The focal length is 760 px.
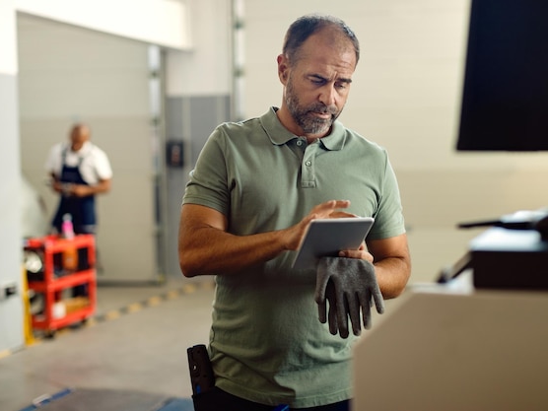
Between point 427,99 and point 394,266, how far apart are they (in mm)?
5876

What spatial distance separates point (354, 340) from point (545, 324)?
1080 mm

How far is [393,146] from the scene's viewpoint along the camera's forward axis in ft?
25.0

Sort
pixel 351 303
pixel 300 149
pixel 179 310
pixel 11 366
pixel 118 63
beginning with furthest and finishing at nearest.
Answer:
1. pixel 118 63
2. pixel 179 310
3. pixel 11 366
4. pixel 300 149
5. pixel 351 303

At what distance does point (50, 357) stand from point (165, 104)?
12.2 ft

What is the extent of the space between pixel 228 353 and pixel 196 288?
21.2ft

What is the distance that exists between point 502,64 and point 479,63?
30mm

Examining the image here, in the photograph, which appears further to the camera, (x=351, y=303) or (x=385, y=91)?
(x=385, y=91)

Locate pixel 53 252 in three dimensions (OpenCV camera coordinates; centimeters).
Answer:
(-182, 39, 629)

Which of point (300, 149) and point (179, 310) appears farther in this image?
point (179, 310)

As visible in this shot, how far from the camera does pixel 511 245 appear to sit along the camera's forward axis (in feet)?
3.13

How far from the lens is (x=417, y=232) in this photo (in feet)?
24.9

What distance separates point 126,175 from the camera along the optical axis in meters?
8.52

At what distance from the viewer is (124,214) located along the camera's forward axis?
8.55 m

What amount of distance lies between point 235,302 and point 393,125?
6.01 meters

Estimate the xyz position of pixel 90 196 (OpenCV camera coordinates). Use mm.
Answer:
(-1766, -85, 7321)

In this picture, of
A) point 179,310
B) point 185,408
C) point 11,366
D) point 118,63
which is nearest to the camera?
point 185,408

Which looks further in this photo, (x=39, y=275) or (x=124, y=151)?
(x=124, y=151)

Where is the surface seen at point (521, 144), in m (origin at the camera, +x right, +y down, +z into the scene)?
(0.34, -0.08, 1.05)

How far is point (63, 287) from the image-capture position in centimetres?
607

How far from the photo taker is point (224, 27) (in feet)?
27.0

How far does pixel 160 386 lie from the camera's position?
4.76m

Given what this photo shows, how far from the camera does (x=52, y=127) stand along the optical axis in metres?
8.64
